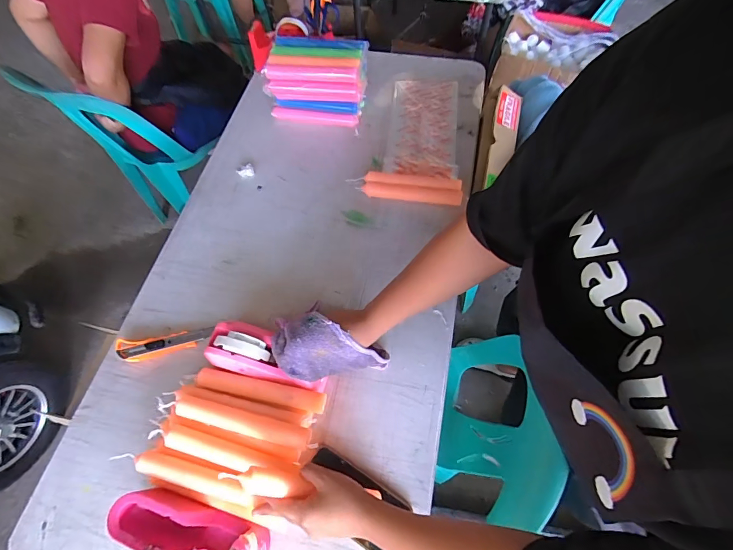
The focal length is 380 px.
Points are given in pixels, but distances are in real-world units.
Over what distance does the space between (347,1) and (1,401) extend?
2.039 m

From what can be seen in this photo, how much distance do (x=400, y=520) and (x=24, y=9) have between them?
63.93 inches

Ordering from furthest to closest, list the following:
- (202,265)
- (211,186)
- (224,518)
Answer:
(211,186), (202,265), (224,518)

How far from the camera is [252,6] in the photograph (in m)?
1.654

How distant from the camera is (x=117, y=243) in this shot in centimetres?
159.5

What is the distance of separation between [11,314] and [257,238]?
0.965m

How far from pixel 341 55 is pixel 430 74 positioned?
26.0 cm

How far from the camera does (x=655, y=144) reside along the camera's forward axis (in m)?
0.208

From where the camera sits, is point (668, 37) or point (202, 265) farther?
point (202, 265)

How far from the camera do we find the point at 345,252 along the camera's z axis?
73.1 centimetres

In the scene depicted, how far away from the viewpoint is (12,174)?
1.777m

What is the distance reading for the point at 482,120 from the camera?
0.884m

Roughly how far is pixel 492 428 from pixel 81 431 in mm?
712

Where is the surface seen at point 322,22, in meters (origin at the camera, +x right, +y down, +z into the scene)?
(-0.101, -0.584, 0.871)

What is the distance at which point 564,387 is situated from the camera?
288 millimetres

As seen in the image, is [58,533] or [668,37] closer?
[668,37]

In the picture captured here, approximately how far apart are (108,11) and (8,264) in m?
1.296

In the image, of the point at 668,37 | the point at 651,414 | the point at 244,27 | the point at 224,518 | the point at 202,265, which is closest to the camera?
the point at 668,37

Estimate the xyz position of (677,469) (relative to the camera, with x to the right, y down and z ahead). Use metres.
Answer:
(0.168, 0.105, 0.203)

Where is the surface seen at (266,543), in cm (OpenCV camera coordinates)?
(-13.4, 36.0, 50.8)

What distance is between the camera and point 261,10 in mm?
1671

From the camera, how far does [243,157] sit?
0.839m
